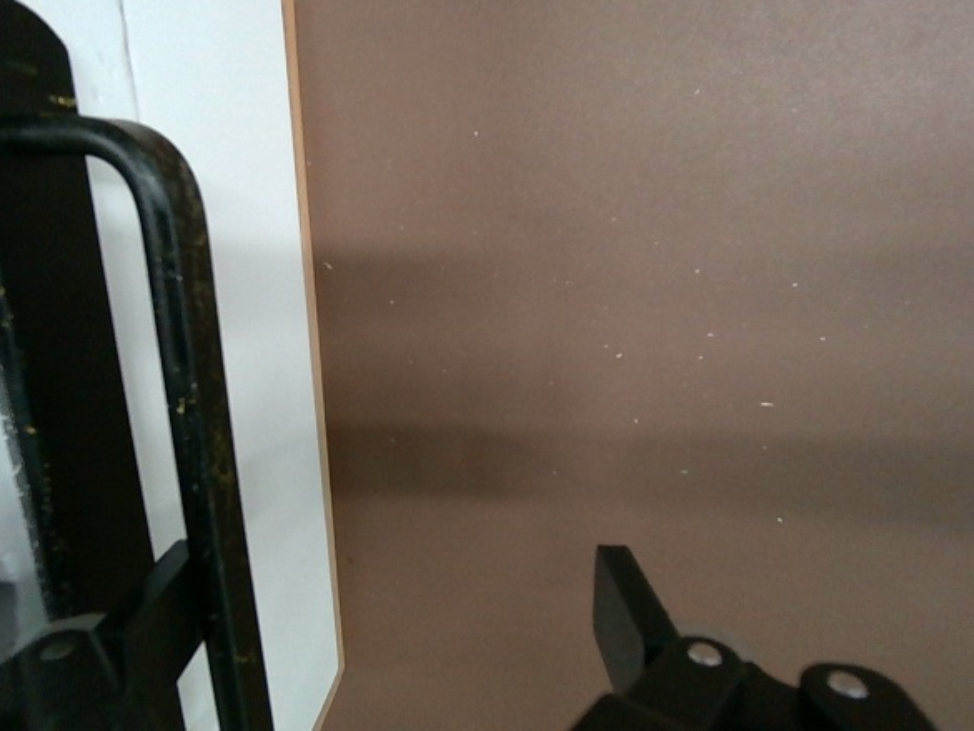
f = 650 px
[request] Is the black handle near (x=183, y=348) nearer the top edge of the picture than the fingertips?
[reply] yes
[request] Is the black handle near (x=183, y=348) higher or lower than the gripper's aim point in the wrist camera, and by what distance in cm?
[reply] 6.4 centimeters up
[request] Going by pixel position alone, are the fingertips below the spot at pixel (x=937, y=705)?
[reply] no
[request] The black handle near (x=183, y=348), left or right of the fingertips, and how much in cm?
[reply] 3.8 centimeters to the left
